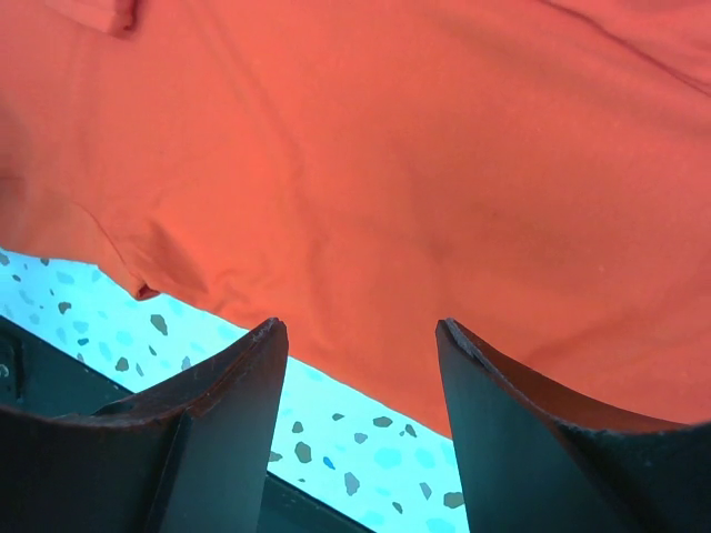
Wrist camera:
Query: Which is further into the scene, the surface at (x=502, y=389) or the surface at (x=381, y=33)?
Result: the surface at (x=381, y=33)
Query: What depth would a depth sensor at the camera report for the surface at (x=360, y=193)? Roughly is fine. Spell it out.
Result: twenty-four centimetres
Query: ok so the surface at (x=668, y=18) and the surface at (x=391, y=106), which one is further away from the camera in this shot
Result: the surface at (x=391, y=106)
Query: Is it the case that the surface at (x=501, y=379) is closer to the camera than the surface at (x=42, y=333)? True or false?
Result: true
